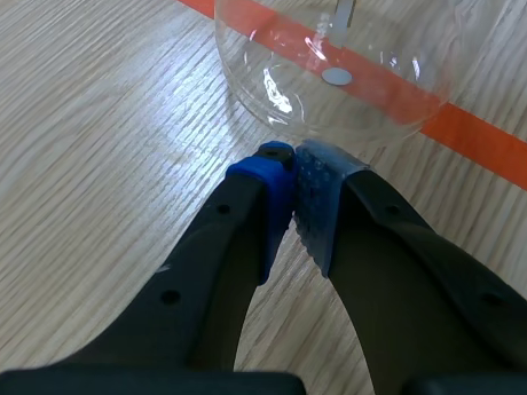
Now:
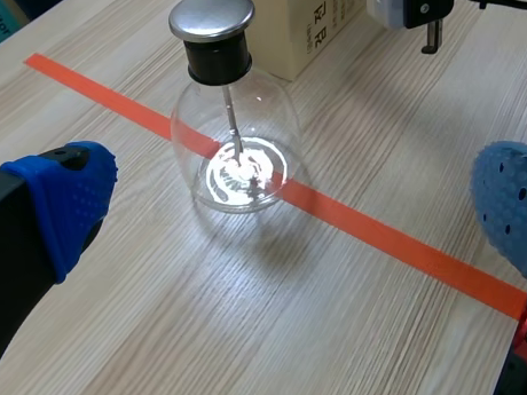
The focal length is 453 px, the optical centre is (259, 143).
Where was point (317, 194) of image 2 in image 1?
[476, 121]
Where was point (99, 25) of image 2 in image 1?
out of view
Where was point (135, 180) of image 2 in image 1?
[111, 67]
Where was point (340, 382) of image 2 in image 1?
out of view
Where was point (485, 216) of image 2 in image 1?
on the gripper
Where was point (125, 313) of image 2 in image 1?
hidden
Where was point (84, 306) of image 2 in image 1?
out of view
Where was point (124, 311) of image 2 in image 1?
hidden
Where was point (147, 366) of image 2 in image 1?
out of view
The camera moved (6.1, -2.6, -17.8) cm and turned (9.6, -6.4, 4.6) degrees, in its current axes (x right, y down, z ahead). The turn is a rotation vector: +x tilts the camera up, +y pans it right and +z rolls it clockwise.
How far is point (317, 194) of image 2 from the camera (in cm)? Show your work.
Match in image 1: (476, 121)
Lens distortion: small
With the camera's turn undone = (476, 121) rotated by (-9.6, 6.4, -4.6) degrees = (543, 177)
Shift in x = 543 - 317 = 226 px
Pixels from centre = 543 - 259 = 284 px
Depth = (focal length * move right - pixels from centre * move ahead) / shift = (453 * 6.1 - 284 * (-17.8)) / 226 = (2763.3 - (-5055.2)) / 226 = 7818.5 / 226 = 34.6 cm
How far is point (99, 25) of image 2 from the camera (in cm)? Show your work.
Match in image 1: out of view, so can't triangulate
Depth by eye ≈ 53.1 cm
